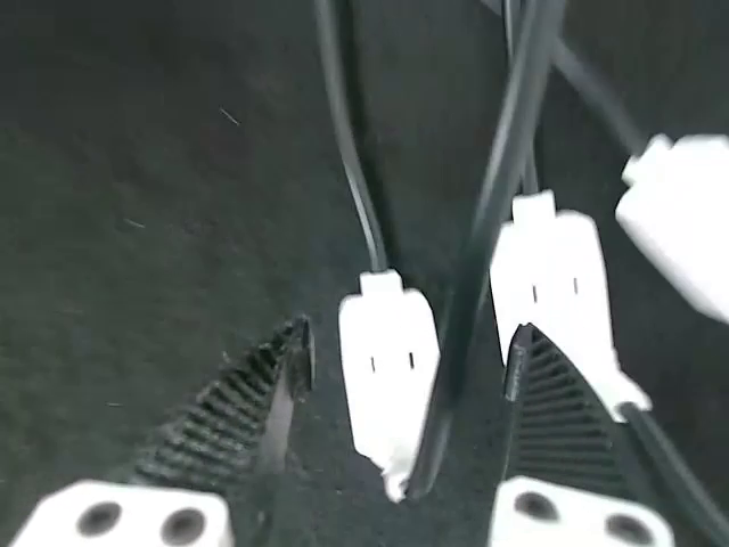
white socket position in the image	column 388, row 364
